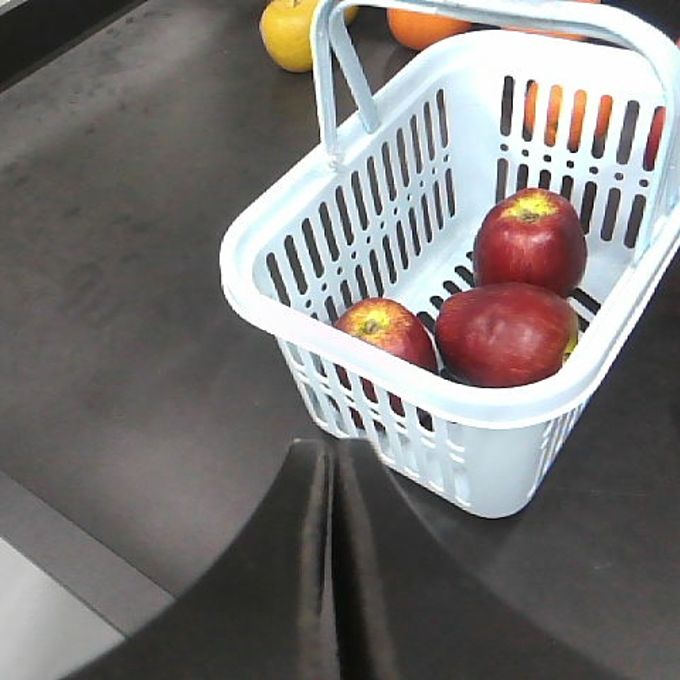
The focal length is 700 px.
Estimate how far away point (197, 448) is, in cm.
45.3
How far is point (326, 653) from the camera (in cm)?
24.7
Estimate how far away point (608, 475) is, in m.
0.399
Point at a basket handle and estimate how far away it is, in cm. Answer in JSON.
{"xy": [604, 21], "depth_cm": 27.5}
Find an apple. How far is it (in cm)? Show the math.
Location: (503, 333)
Endpoints: (437, 340), (576, 329)
Apparent size = sqrt((576 - 437)^2 + (340 - 329)^2) = 139 px
Real size ≈ 7.5 cm
Distance = focal length * real size / apparent size = 700 * 7.5 / 139 = 37.8 cm
